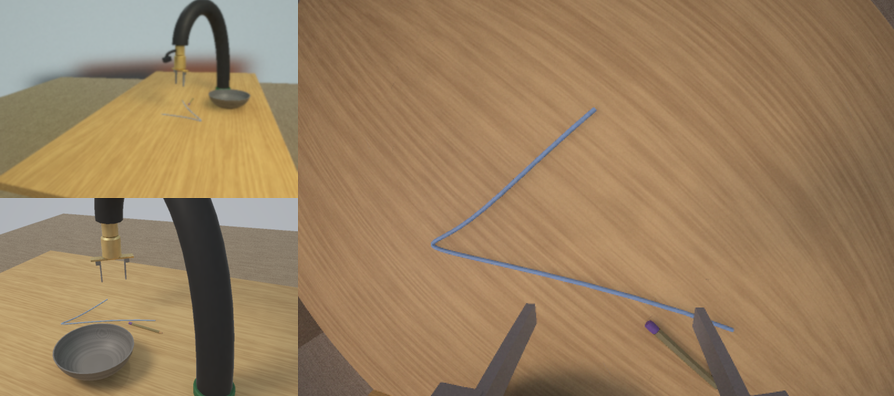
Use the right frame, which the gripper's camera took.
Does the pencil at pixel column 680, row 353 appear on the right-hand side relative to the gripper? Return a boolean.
true
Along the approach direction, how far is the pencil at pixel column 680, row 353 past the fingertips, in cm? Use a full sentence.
Along where the gripper points, the separation between its tips and the pencil at pixel column 680, row 353 is 10.8 centimetres.
